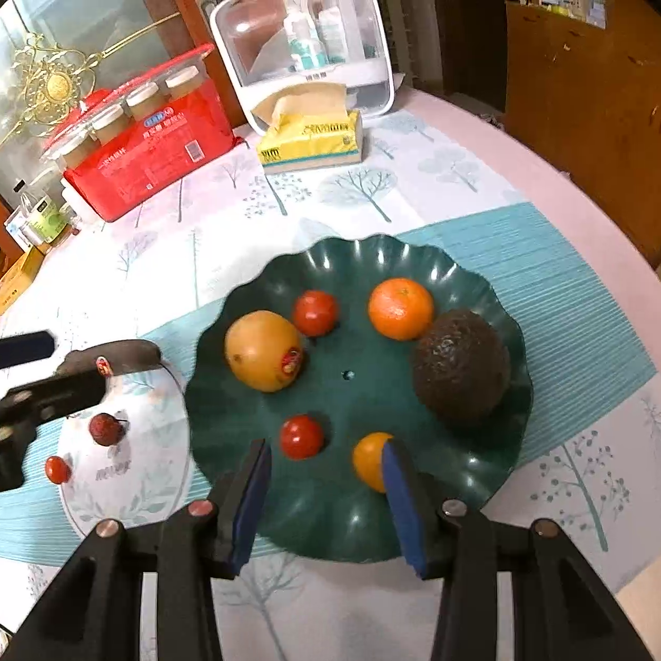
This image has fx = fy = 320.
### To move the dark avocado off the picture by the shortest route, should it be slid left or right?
right

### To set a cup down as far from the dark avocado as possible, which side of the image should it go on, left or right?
left

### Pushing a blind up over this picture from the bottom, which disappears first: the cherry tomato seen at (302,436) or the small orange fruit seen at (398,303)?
the cherry tomato

